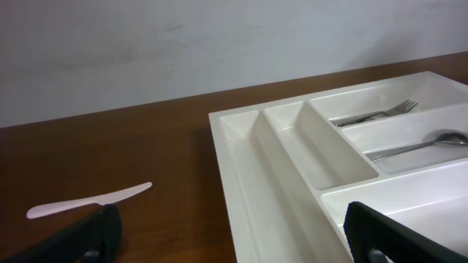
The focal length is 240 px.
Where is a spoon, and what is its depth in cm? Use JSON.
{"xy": [454, 138], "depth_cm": 34.8}
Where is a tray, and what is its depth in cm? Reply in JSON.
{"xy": [297, 170], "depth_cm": 27.8}
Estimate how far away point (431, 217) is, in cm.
26.1
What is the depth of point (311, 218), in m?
0.253
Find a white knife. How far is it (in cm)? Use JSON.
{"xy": [42, 210], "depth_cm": 33.7}
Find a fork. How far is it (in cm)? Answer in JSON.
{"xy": [404, 107], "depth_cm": 44.8}
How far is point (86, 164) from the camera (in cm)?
42.5
